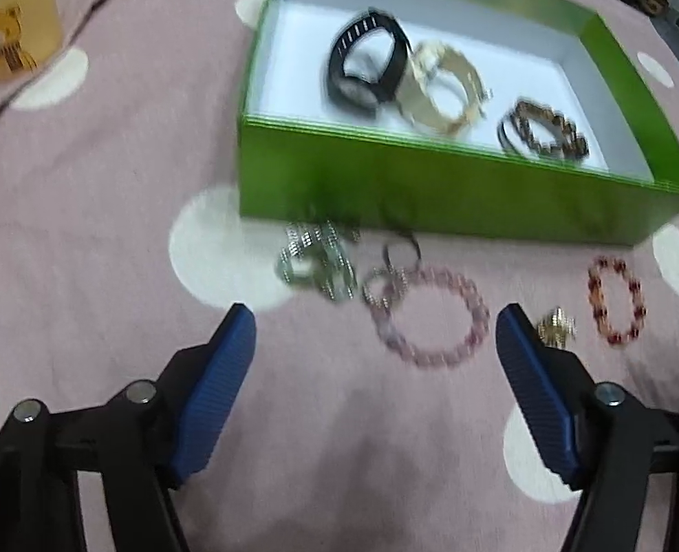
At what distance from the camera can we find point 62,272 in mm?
180

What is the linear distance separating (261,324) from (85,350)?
0.086 meters

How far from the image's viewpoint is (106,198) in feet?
0.655

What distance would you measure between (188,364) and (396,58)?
214 mm

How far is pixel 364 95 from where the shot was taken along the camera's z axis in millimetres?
234

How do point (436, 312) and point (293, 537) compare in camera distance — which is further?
point (436, 312)

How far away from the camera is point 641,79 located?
0.235 metres

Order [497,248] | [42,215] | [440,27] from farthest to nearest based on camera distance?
[440,27]
[497,248]
[42,215]

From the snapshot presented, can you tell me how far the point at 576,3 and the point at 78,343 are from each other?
0.431 metres

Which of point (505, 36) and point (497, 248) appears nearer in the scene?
point (497, 248)

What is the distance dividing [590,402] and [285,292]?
0.151 meters

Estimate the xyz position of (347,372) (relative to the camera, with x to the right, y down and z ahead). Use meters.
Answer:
(0.003, 0.045, 0.193)

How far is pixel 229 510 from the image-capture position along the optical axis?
15.8 cm

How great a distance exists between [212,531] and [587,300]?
0.243 m

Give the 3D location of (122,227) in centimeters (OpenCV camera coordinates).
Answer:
(-11.2, -2.0, 19.6)

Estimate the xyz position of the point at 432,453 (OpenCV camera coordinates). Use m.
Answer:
(0.041, 0.085, 0.184)

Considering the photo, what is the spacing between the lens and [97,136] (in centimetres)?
21.1

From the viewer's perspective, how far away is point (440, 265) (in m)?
0.224

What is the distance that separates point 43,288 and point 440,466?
0.208 m

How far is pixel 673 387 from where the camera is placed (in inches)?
8.65

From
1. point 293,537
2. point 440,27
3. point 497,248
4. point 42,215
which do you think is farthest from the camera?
point 440,27

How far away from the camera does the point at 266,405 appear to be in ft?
0.591

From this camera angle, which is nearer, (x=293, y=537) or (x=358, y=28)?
(x=293, y=537)
